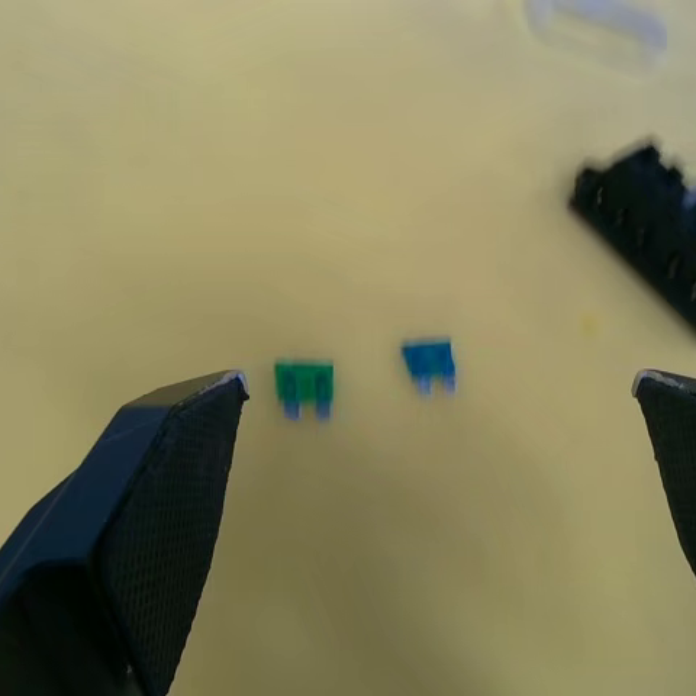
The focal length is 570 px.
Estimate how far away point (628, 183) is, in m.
0.256
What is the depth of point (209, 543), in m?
0.084
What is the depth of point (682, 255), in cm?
25.0
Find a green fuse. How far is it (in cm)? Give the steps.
Position in the image: (303, 383)
Endpoints: (277, 391), (332, 391)
Apparent size = 332 − 277 = 55 px
Actual size ≈ 1.7 cm
Distance from the camera = focal length × actual size ÷ apparent size = 570 × 1.7 ÷ 55 = 17.6 cm
